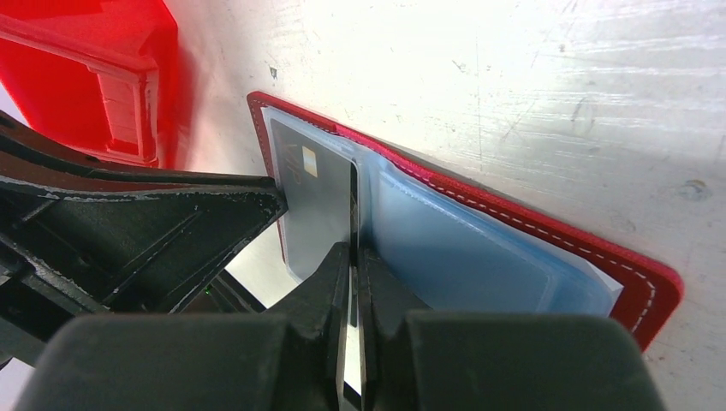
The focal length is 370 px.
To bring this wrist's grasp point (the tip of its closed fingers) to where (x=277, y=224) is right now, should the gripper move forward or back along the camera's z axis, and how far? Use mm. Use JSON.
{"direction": "forward", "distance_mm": 69}

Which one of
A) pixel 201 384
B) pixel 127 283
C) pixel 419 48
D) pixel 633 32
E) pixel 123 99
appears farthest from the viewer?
pixel 123 99

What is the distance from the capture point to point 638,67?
0.061 meters

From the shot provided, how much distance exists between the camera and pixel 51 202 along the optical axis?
132 millimetres

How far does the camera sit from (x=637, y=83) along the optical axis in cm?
6.2

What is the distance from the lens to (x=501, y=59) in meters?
0.077

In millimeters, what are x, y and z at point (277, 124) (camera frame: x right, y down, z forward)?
(-35, -34, 156)

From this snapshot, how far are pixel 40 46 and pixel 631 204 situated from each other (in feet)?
0.731

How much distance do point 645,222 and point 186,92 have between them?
0.801ft

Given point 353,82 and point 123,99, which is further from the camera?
point 123,99

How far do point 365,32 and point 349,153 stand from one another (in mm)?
40

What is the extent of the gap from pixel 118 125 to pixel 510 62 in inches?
9.11

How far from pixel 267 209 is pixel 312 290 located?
86 mm

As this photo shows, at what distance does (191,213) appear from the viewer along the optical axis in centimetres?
15.6

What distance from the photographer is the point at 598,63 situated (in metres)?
0.065

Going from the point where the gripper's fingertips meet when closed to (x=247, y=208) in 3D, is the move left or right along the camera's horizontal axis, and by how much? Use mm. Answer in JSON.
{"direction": "left", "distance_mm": 47}

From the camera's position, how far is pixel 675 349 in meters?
0.078

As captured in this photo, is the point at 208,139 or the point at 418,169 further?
the point at 208,139

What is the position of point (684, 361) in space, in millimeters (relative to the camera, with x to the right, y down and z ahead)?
(69, 33, 78)

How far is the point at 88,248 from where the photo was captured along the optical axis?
143mm

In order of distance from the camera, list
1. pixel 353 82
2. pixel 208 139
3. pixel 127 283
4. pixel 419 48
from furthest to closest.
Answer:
pixel 208 139, pixel 127 283, pixel 353 82, pixel 419 48

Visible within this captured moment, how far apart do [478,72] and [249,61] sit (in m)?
0.108

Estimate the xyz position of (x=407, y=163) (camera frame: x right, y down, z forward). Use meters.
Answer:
(0.014, -0.012, 0.111)

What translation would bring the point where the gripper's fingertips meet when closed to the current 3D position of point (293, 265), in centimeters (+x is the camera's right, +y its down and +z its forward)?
(-3.5, 1.6, 6.4)

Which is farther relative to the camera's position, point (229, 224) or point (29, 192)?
point (229, 224)

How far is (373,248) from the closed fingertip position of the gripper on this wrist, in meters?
0.011

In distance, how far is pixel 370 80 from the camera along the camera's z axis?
0.357 feet
